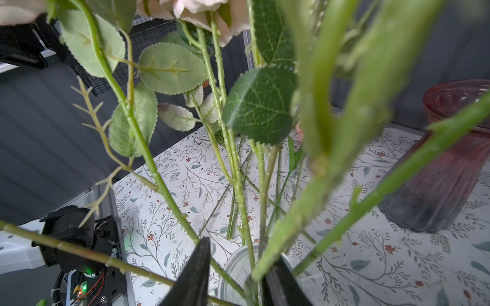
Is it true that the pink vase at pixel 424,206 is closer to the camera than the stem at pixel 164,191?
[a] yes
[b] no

b

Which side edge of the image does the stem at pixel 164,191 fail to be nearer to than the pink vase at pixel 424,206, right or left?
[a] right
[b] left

a

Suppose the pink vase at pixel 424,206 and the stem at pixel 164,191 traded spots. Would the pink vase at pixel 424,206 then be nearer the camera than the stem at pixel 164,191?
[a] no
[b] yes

b

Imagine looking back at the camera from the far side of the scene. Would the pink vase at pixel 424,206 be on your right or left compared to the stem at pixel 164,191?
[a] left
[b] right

a

